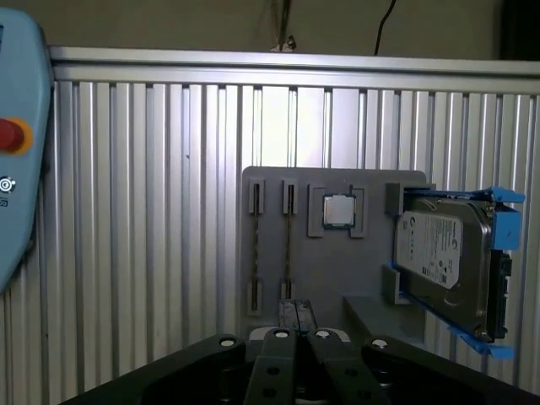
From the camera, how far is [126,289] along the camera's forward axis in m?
0.38

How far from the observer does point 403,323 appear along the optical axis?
384 millimetres

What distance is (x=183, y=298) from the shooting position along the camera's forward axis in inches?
14.91

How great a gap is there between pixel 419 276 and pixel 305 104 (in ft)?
0.70

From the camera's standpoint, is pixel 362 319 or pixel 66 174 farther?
pixel 66 174

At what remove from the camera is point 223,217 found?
37.5cm

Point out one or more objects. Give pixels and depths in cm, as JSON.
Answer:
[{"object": "ram", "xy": [287, 245], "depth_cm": 36.9}, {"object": "grey fixture plate", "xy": [337, 270], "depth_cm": 37.4}, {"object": "small square processor chip", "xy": [337, 210], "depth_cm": 35.9}]

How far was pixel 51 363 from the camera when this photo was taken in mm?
378

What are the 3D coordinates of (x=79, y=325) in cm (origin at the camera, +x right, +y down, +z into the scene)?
(-22.0, 13.7, 38.0)

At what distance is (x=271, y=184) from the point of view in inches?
14.30

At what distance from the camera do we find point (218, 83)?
0.36 metres

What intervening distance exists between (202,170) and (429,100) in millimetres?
269

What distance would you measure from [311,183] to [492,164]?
0.703 feet

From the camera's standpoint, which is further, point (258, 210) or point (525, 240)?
point (525, 240)

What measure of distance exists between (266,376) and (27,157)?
0.36 meters

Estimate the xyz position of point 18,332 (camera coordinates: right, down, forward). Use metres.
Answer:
(-0.287, 0.144, 0.375)

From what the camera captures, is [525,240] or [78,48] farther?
[525,240]

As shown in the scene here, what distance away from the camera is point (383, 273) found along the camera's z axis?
1.218 ft
